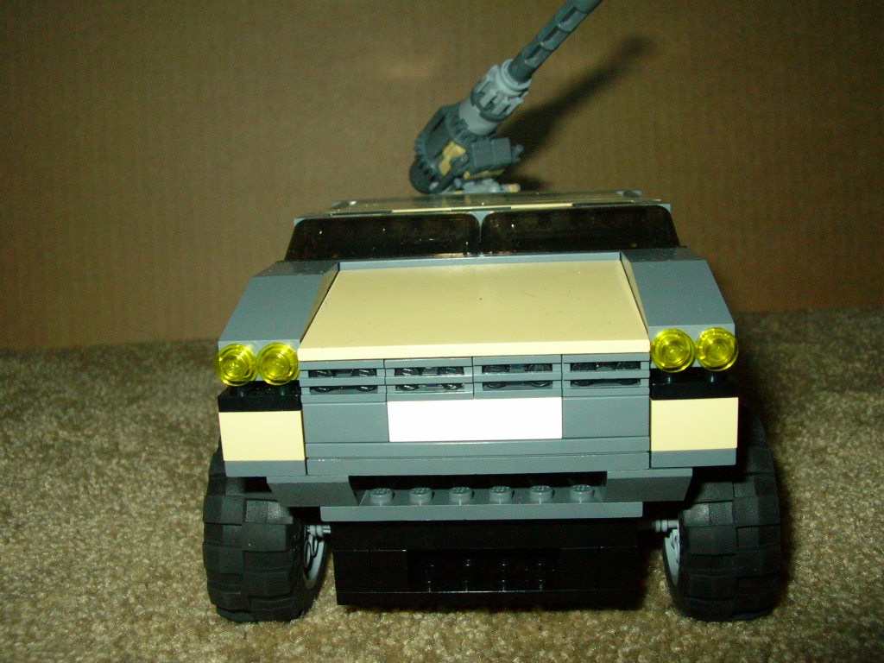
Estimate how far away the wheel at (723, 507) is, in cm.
22.9
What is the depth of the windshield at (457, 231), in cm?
22.7
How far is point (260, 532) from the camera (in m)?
0.225
